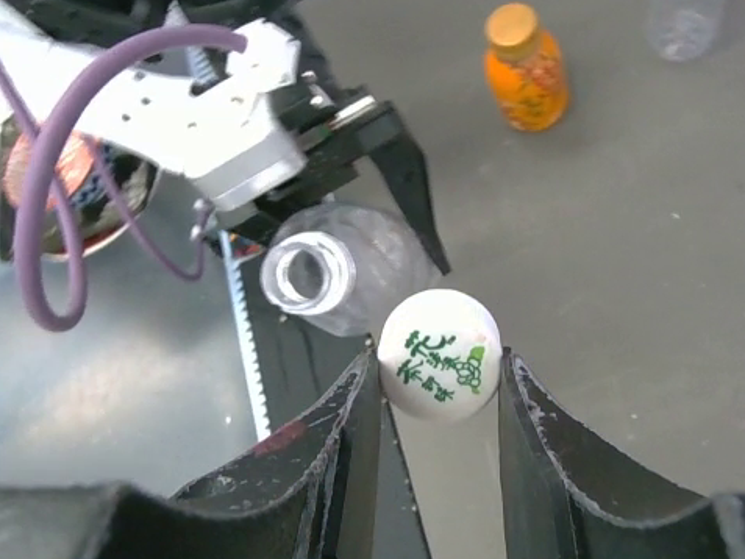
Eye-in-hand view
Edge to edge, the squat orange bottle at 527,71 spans 0.06 meters.
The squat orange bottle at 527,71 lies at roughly 0.48 meters from the camera.
